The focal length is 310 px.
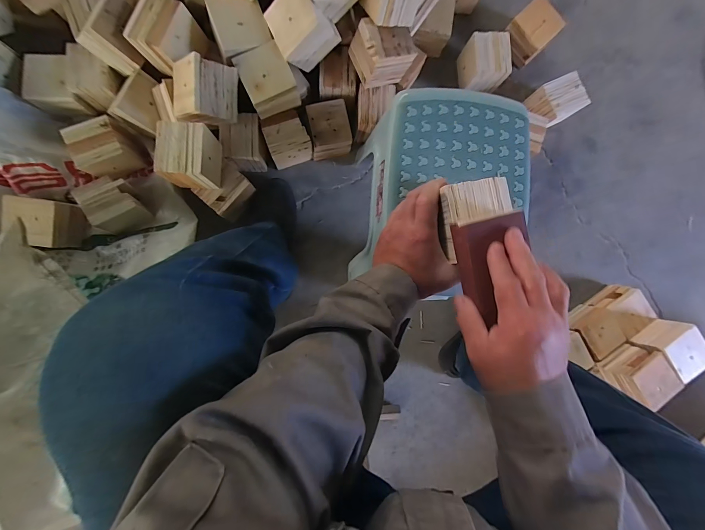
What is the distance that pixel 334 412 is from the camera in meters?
0.24

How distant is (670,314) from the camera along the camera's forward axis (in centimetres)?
82.2

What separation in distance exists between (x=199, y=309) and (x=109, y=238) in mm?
658

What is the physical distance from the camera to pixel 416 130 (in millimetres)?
454

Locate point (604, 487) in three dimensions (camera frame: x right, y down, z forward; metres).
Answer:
(0.203, 0.178, 0.248)

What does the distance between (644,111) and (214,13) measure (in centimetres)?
106.9

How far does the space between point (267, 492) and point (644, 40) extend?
129.1cm

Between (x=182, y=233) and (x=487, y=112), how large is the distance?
2.101ft

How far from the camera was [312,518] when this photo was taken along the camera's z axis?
197 millimetres

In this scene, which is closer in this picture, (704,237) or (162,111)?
(162,111)

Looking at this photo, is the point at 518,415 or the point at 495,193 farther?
the point at 495,193

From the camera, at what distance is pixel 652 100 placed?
32.44 inches

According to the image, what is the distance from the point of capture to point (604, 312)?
716mm

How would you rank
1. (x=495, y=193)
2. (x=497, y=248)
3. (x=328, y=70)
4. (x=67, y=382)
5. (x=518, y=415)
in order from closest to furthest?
1. (x=67, y=382)
2. (x=518, y=415)
3. (x=497, y=248)
4. (x=495, y=193)
5. (x=328, y=70)

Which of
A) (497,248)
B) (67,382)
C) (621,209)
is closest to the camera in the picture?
(67,382)

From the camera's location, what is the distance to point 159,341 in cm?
22.4

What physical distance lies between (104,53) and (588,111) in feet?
3.71

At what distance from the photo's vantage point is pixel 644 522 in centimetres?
25.9

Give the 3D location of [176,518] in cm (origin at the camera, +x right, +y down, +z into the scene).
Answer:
(-8.7, 12.4, 15.1)

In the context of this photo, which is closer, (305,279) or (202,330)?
(202,330)

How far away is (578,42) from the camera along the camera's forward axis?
810mm

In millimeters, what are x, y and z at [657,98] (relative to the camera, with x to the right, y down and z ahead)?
(817, -445, 826)

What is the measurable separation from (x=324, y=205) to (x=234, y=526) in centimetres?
66.2
